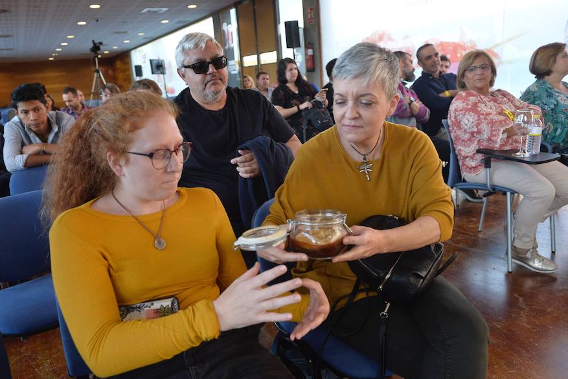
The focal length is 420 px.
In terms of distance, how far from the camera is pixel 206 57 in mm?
2140

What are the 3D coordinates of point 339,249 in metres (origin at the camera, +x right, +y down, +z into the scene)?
(0.14, 0.15, 1.06)

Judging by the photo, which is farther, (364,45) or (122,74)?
(122,74)

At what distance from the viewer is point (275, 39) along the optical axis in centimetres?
1036

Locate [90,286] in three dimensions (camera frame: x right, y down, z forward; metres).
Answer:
(-0.47, 0.24, 1.02)

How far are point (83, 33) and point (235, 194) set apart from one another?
14.9m

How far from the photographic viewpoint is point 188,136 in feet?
7.02

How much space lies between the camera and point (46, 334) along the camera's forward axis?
99.5 inches

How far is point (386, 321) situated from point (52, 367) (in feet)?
6.11

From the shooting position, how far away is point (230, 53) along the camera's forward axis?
12.1m

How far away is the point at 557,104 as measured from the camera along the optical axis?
3626 mm

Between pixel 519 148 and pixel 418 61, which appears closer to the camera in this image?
pixel 519 148

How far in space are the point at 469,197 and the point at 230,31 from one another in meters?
9.37

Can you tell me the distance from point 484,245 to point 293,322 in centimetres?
254

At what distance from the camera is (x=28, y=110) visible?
324 centimetres

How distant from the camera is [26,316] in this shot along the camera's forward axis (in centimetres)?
169

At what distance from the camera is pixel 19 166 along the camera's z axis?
124 inches

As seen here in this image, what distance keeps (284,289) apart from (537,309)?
219 cm

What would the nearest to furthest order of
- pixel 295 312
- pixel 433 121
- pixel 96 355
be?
pixel 96 355 → pixel 295 312 → pixel 433 121

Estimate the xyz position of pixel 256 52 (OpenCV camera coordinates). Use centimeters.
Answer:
(-73, -369, 1115)

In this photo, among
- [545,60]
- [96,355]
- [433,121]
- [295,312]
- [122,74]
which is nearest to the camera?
[96,355]

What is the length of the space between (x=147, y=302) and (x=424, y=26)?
22.9ft

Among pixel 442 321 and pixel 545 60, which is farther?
pixel 545 60
